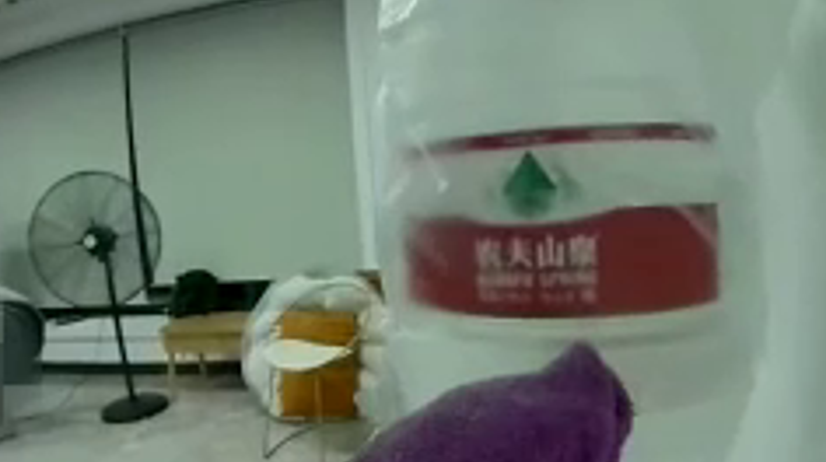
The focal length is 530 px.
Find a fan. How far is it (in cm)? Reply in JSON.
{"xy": [96, 222], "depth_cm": 268.2}
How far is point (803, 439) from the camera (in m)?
0.400
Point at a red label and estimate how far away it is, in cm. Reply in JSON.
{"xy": [631, 260], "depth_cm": 26.1}
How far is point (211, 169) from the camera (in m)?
3.358
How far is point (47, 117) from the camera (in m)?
3.306
